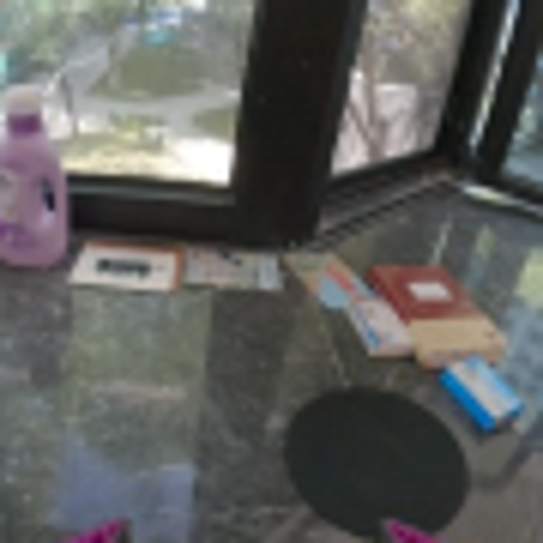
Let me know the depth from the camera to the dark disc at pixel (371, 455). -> roughly 56.0 cm
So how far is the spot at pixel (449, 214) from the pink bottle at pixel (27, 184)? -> roughly 92.1 cm
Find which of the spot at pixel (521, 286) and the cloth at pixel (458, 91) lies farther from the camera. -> not in view
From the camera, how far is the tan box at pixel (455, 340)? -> roughly 71.9 cm
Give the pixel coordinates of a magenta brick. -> no magenta brick in view
